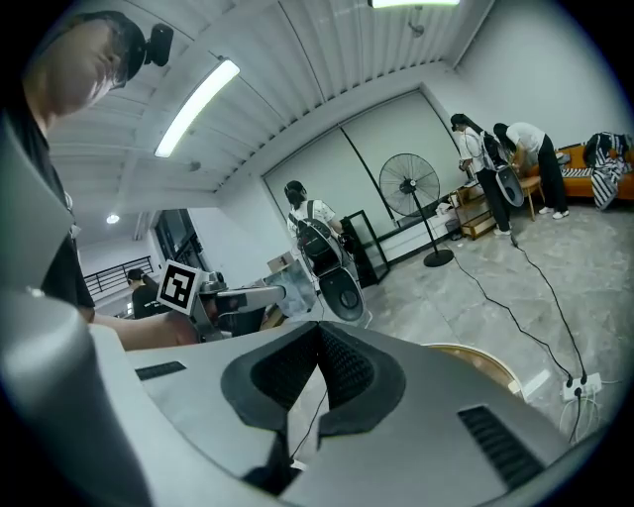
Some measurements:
[INFO] the spot at (217, 145) camera range (feet): 5.9
[INFO] measured depth of the spot at (246, 272) (feet): 10.6
[INFO] d(the spot at (281, 129), the spot at (238, 215)) (feet): 6.3
[INFO] Euclidean the spot at (246, 272)–the spot at (217, 145) (feet): 8.5
[INFO] z offset the spot at (250, 259) from the spot at (263, 159) (feet): 2.1
[INFO] the spot at (281, 129) distance from lens (feet): 7.3
[INFO] farther from lens, the spot at (288, 282) or the spot at (238, 215): spot at (238, 215)
